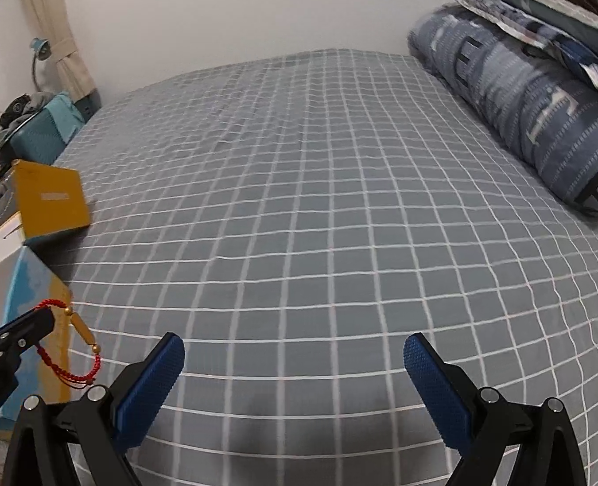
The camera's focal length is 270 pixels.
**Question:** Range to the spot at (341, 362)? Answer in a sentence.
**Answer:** The spot at (341, 362) sits 0.231 m from the camera.

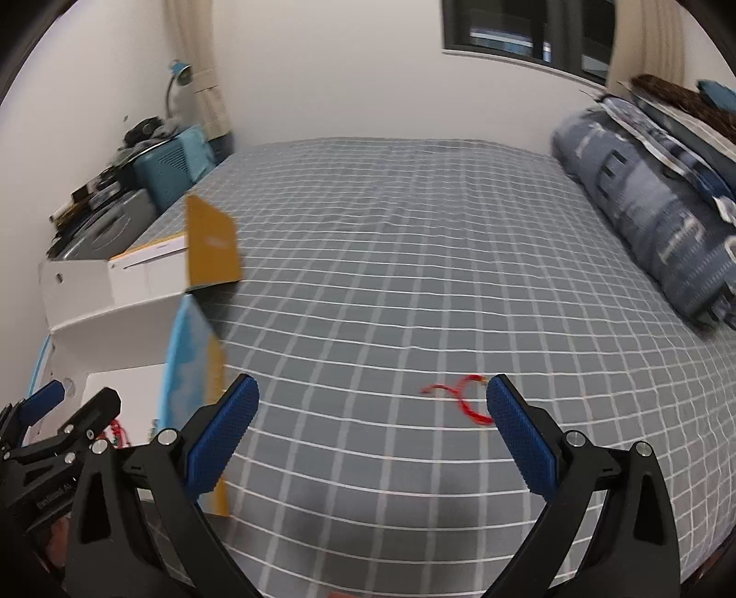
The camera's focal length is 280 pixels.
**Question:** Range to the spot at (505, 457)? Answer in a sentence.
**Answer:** The spot at (505, 457) sits 0.244 m from the camera.

